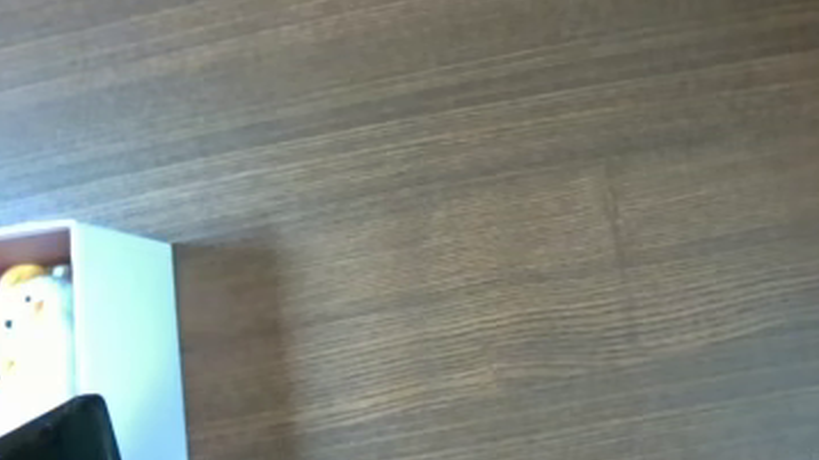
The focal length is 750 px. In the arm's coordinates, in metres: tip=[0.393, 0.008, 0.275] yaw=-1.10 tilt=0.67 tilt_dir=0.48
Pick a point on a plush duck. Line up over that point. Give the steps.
Plush duck: at (30, 305)
Spot straight below the gripper: (496, 367)
Error right in the picture ≈ -0.223 m
Error up in the picture ≈ 0.026 m
Picture right, in the arm's axes = (cos(yaw), sin(yaw)) = (cos(-1.10), sin(-1.10)) = (0.454, -0.891)
Picture up, in the arm's axes = (-sin(yaw), cos(yaw)) = (0.891, 0.454)
Move = error right × picture right + error up × picture up = -0.223 × (0.454, -0.891) + 0.026 × (0.891, 0.454) = (-0.078, 0.210) m
Target = tip + move = (0.393, 0.008) + (-0.078, 0.210) = (0.315, 0.218) m
Length of the move = √((-0.078)² + 0.210²) = 0.224 m
Lined up before moving (within 0.02 m)? 0.224 ≥ 0.02, so no
